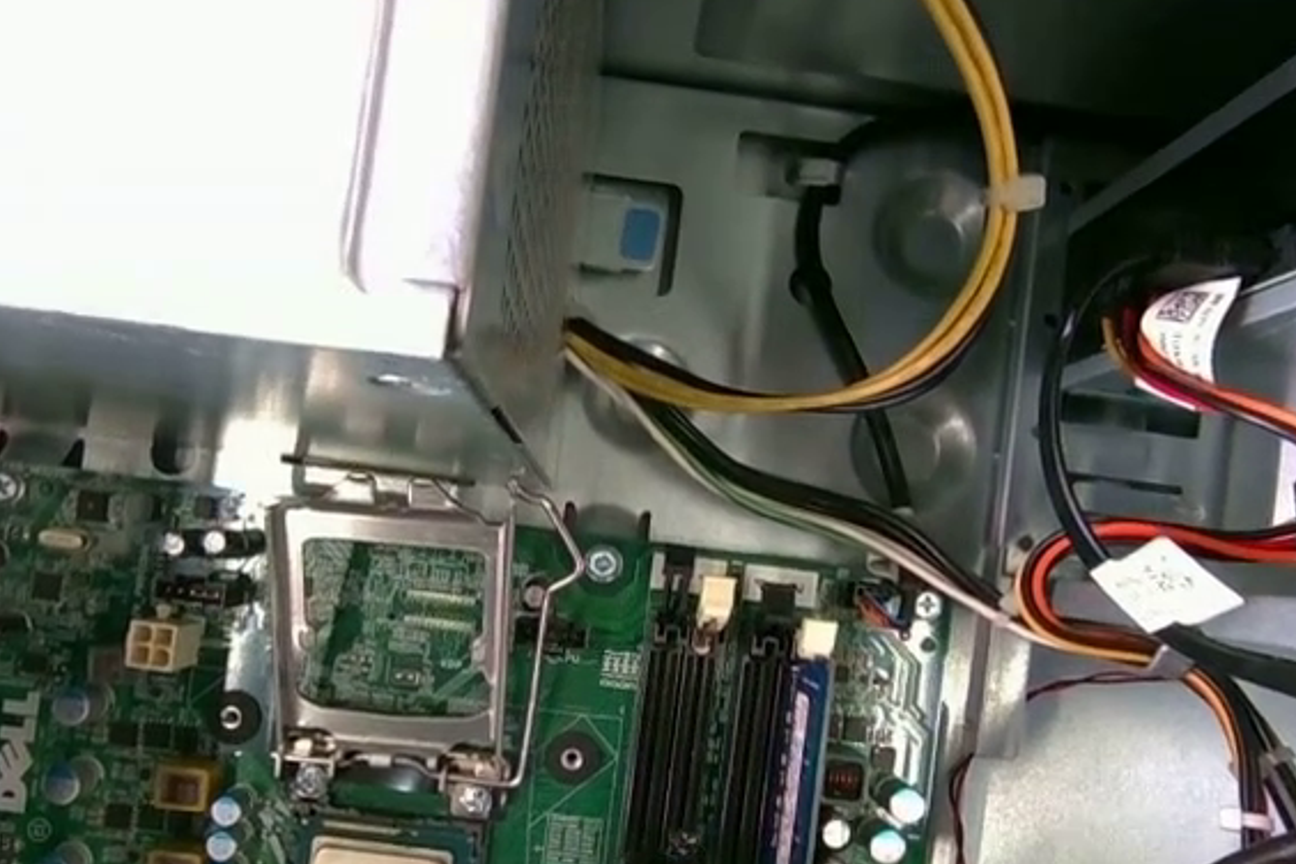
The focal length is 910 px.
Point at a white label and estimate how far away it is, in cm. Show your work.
Location: (1182, 320)
Endpoints: (1147, 308), (1218, 327)
Apparent span = √((1218 - 1147)² + (327 - 308)²) = 73 px
True span ≈ 1.2 cm
Distance from the camera = focal length × true span / apparent span = 910 × 1.2 / 73 = 15.0 cm
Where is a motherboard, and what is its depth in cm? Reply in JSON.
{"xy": [228, 757], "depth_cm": 20.1}
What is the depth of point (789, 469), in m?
0.216
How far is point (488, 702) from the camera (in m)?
0.203
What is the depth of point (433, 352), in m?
0.061
